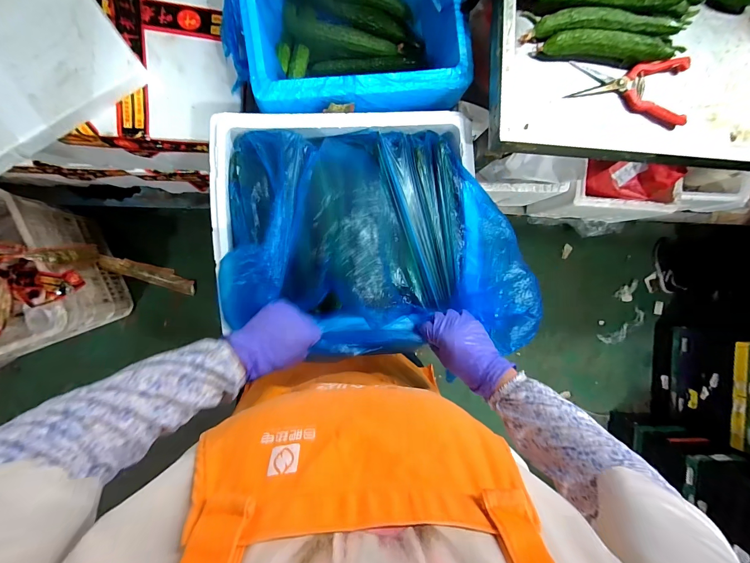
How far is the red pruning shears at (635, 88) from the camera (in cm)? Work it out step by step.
Edge pixels: (569, 62), (686, 70)
Real span across the line of sight ≈ 19.1 cm
Apparent span = √((686 − 569)² + (70 − 62)²) = 117 px
Focal length ≈ 320 px
Depth = focal length × real span ÷ apparent span = 320 × 19.1 ÷ 117 = 52.2 cm
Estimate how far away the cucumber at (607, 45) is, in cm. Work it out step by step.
Edge pixels: (544, 42), (675, 56)
Real span across the line of sight ≈ 20.7 cm
Apparent span = √((675 − 544)² + (56 − 42)²) = 132 px
Depth = focal length × real span ÷ apparent span = 320 × 20.7 ÷ 132 = 50.2 cm
